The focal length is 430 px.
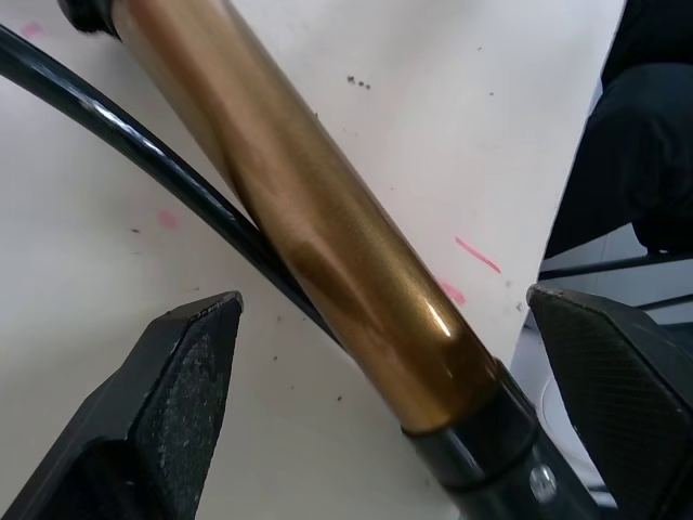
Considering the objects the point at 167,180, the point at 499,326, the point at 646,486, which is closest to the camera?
the point at 646,486

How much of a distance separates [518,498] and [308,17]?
0.168 m

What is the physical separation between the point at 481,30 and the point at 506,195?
0.084 metres

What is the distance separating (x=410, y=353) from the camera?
95 mm

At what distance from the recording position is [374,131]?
160 millimetres

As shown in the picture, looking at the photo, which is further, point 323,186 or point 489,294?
point 489,294

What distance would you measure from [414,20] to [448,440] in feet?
0.556

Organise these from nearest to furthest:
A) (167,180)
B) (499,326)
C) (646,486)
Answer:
1. (646,486)
2. (167,180)
3. (499,326)

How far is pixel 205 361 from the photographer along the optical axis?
78 mm

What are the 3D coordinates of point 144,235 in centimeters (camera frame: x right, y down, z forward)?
(-5.5, -0.6, 11.6)

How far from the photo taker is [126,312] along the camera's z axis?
0.111 meters

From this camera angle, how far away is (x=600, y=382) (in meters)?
0.076

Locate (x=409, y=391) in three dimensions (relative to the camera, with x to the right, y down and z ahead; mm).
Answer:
(14, 30, 96)

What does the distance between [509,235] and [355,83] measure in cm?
8.6

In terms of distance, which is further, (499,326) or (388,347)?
(499,326)

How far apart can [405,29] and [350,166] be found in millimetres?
109

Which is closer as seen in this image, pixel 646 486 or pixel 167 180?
pixel 646 486

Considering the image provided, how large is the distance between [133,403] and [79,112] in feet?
0.223

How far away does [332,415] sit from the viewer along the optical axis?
0.110 m

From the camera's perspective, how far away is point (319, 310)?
0.334 ft

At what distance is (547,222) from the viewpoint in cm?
18.7

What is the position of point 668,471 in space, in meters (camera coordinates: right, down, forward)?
(0.046, 0.030, 0.060)

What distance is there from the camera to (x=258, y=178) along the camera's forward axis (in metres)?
0.097
